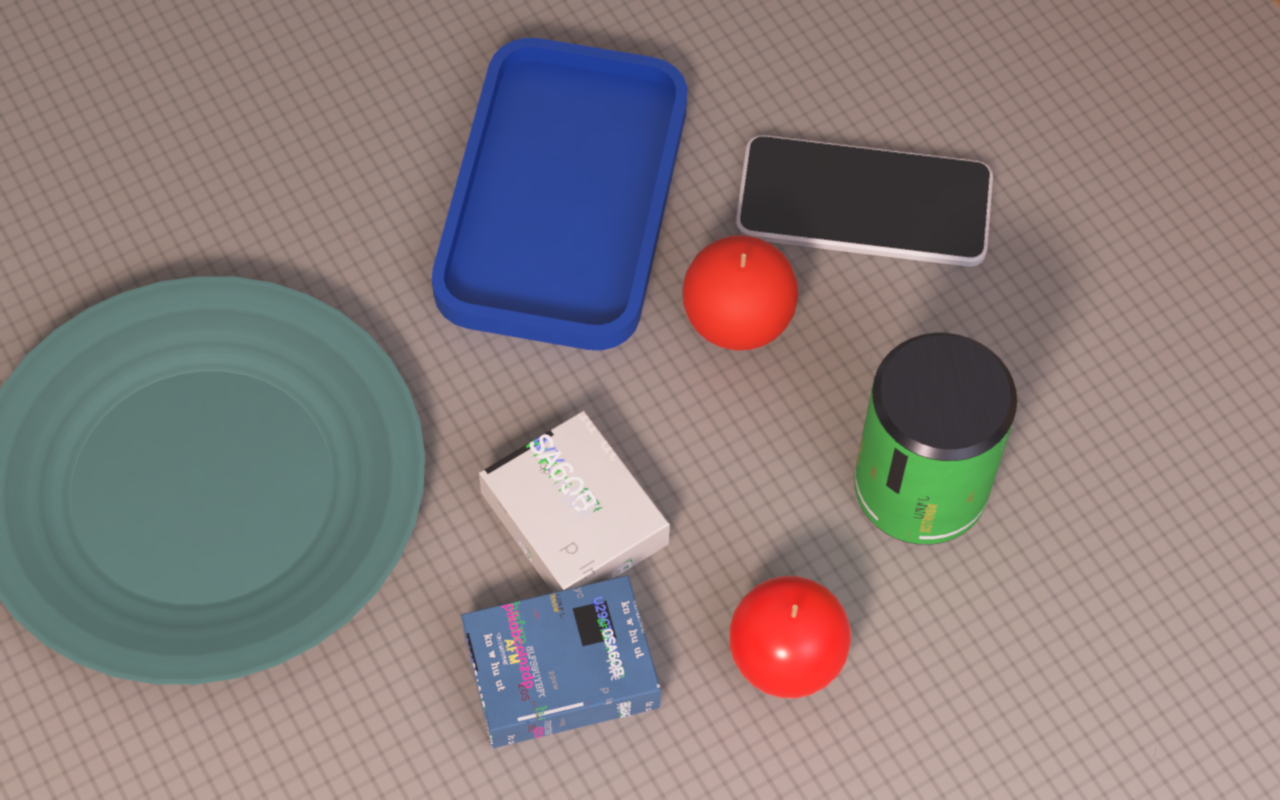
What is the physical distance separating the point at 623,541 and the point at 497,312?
6.38 inches

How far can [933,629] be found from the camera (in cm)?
127.3

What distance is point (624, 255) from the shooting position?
137.6cm

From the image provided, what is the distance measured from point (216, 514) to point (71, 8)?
362mm

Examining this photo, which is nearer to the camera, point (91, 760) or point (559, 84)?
point (91, 760)

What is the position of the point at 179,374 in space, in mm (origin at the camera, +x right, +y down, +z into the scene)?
(-257, -14, 1335)

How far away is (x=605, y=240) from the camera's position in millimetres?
1381

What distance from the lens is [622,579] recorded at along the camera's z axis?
4.116 feet

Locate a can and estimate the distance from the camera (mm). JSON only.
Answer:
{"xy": [933, 437], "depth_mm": 1203}

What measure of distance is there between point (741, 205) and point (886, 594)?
0.252 meters

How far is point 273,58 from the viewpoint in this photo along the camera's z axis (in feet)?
4.732

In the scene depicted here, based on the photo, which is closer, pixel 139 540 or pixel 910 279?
pixel 139 540

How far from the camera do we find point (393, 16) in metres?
1.458

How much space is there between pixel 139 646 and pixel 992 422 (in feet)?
1.497

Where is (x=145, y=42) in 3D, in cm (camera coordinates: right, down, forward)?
(-29.9, -21.6, 144.7)

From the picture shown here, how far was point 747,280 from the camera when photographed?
1305 millimetres

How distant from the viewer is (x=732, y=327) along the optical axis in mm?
1310

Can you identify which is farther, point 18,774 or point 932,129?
point 932,129
